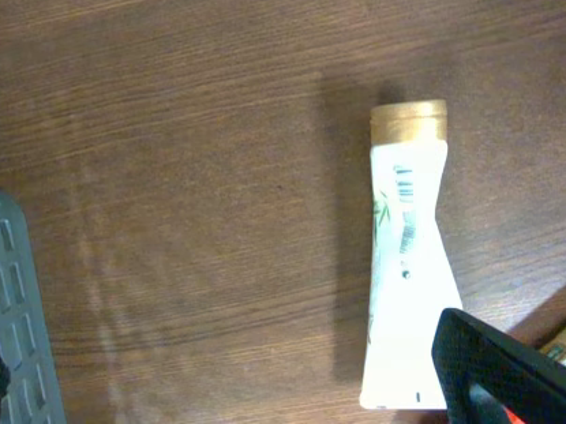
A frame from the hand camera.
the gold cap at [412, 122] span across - 0.026 metres.
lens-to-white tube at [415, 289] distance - 0.297 metres.
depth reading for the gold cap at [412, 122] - 0.291 metres.
